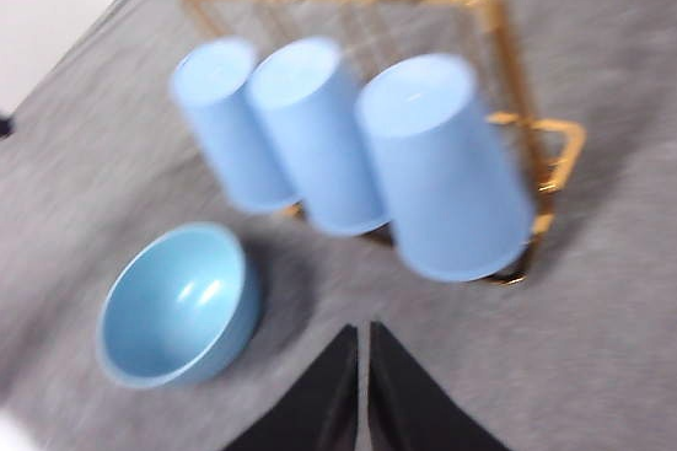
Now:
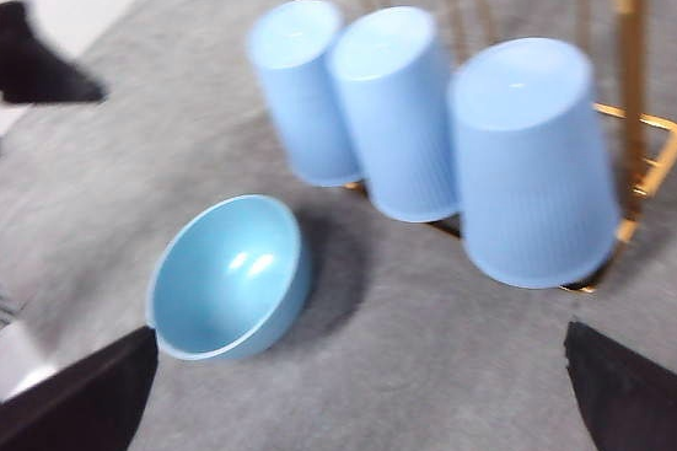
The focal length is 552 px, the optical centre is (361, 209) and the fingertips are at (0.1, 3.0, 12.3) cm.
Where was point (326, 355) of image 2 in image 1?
[280, 373]
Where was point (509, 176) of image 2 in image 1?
[422, 176]
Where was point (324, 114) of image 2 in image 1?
[253, 142]
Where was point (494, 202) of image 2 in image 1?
[415, 202]
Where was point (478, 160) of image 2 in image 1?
[393, 165]
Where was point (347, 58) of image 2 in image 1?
[263, 88]
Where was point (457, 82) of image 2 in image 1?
[364, 100]
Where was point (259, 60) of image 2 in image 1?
[184, 99]
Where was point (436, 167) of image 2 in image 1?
[362, 181]
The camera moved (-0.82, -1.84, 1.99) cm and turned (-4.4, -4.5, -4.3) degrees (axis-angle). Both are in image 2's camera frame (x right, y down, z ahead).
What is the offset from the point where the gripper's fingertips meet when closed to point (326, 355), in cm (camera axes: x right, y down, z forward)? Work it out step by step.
In image 1: (280, 373)
Lens distortion: small
With the camera's turn undone = (280, 373) rotated by (4.4, 4.5, 4.3) degrees = (315, 322)
Disparity in y = 322 - 355 = -33 px
Pixels from centre = 322 - 209 = 113 px
Depth = (focal length * move down - pixels from centre * move ahead) / disparity = (552 * (-1.84) - 113 * 1.99) / (-33) = (-1015.68 - 224.87) / (-33) = -1240.55 / (-33) = 37.6 cm
Right of the camera = (x - centre x) * depth / focal length = (326 - 361) * 37.6 / 552 = -2.4 cm
Down from the camera = (y - centre y) * depth / focal length = (355 - 209) * 37.6 / 552 = 9.9 cm
Offset = (right, down, depth) - fingertips = (-2.4, 9.9, 37.6) - (0.1, 3.0, 12.3) = (-2.5, 6.9, 25.3) cm
Would closing now pinch that exact spot? no
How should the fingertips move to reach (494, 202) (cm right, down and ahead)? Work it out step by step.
In image 1: (415, 202)
Lens distortion: small
With the camera's turn undone = (415, 202) rotated by (4.4, 4.5, 4.3) degrees = (461, 165)
Disparity in y = 165 - 202 = -37 px
Pixels from centre = 165 - 209 = -44 px
Depth = (focal length * move down - pixels from centre * move ahead) / disparity = (552 * (-1.84) - (-44) * 1.99) / (-37) = (-1015.68 - (-87.56)) / (-37) = -928.12 / (-37) = 25.1 cm
Right of the camera = (x - centre x) * depth / focal length = (494 - 361) * 25.1 / 552 = 6.0 cm
Down from the camera = (y - centre y) * depth / focal length = (202 - 209) * 25.1 / 552 = -0.3 cm
Offset = (right, down, depth) - fingertips = (6.0, -0.3, 25.1) - (0.1, 3.0, 12.3) = (5.9, -3.3, 12.8) cm
Would closing now pinch that exact spot? no
